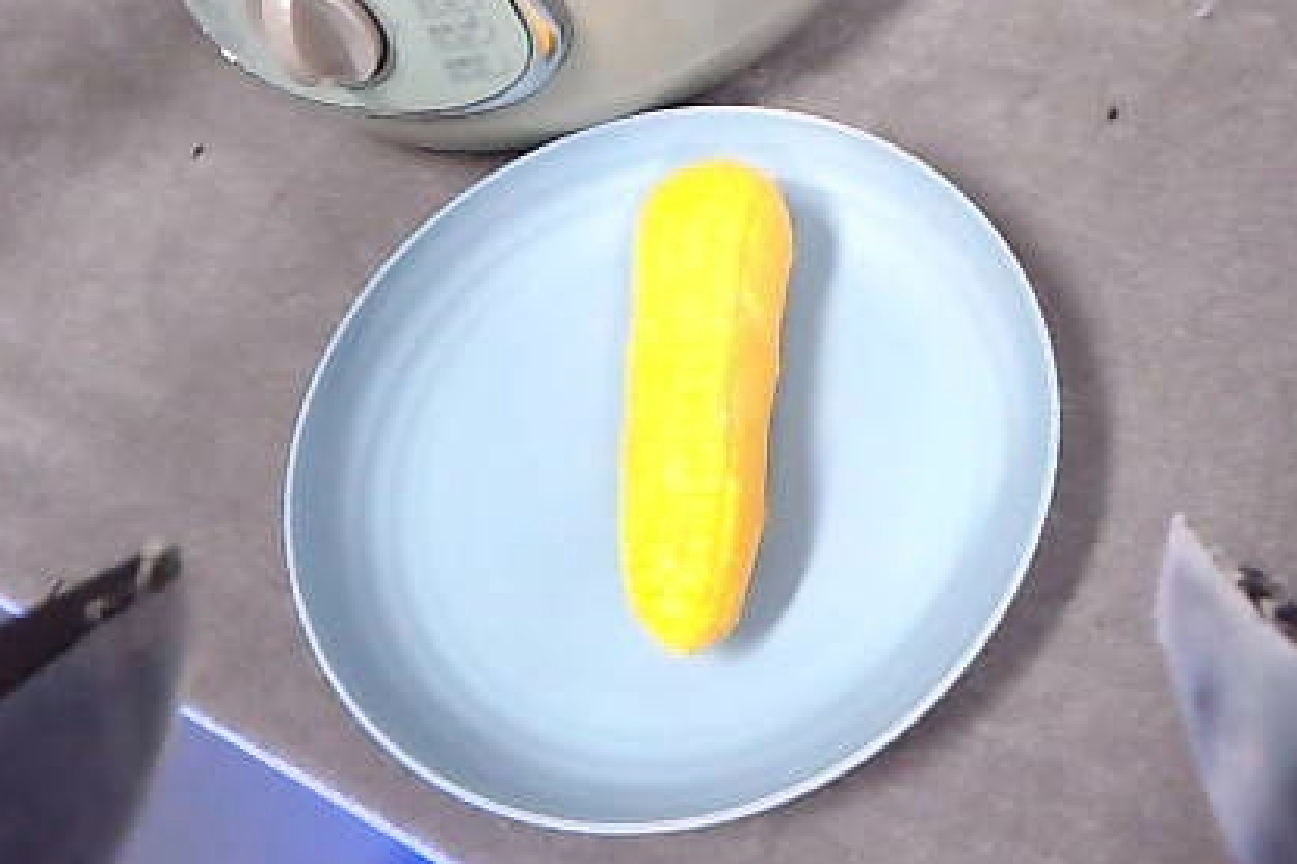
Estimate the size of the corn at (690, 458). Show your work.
Actual span ~ 12.9 cm
Edges: (671, 646), (722, 162)
Span in the image = sqrt((722 - 671)**2 + (646 - 162)**2) = 487 px
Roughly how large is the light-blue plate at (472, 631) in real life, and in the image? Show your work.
Actual span ~ 20.2 cm
Edges: (392, 750), (952, 190)
Span in the image = sqrt((952 - 392)**2 + (750 - 190)**2) = 792 px
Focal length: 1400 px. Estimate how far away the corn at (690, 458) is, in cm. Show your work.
Depth = focal length * actual span / span in the image = 1400 * 12.9 / 487 = 37.1 cm
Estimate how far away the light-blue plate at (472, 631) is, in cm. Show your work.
Depth = focal length * actual span / span in the image = 1400 * 20.2 / 792 = 35.7 cm
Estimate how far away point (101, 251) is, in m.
0.478
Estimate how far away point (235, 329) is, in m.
0.444
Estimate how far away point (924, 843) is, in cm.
31.4
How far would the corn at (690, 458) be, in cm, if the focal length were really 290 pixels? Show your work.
Depth = focal length * actual span / span in the image = 290 * 12.9 / 487 = 7.7 cm
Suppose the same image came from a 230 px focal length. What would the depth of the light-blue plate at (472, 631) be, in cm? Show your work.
Depth = focal length * actual span / span in the image = 230 * 20.2 / 792 = 5.9 cm
